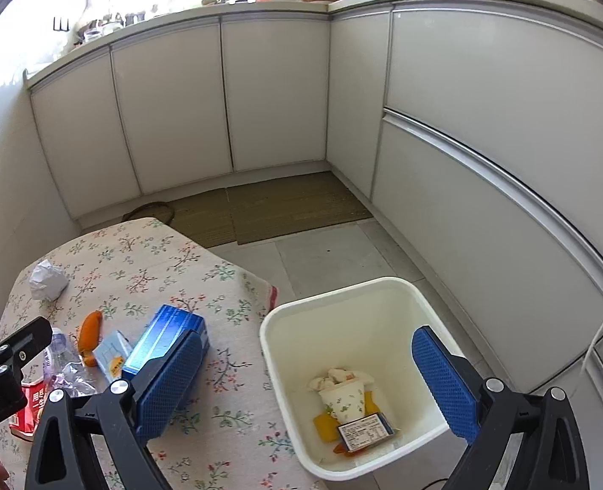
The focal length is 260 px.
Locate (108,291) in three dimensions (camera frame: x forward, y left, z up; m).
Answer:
(0.336, 0.315, -0.070)

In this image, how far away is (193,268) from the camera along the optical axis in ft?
1.262

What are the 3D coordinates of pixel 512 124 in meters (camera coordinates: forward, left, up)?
(0.293, -0.347, 0.208)

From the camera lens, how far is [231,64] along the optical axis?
739mm

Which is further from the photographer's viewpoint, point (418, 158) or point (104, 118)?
point (104, 118)

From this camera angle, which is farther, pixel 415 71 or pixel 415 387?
pixel 415 71

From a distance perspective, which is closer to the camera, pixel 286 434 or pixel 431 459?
pixel 286 434

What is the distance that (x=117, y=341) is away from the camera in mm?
241

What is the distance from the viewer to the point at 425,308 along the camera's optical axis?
31.8 cm

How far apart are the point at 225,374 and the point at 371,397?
0.342m

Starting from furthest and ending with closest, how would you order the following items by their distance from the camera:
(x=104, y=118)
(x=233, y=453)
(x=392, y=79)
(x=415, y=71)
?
(x=104, y=118) → (x=392, y=79) → (x=415, y=71) → (x=233, y=453)

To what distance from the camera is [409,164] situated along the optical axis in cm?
59.8

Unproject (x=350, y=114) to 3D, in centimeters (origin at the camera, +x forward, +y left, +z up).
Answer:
(81.5, -16.6, 45.5)

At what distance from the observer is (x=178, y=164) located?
0.915 m

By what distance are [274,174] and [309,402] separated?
0.918 m

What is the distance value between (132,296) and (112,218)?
877 millimetres

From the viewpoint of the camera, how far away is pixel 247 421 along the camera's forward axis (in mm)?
215

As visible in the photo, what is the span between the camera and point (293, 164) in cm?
110.7

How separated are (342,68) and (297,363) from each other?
2.979 feet

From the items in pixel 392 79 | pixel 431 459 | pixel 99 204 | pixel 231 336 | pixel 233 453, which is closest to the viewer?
pixel 233 453

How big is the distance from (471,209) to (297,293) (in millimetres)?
467

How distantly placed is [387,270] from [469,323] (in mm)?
292

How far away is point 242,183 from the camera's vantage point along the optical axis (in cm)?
109.3
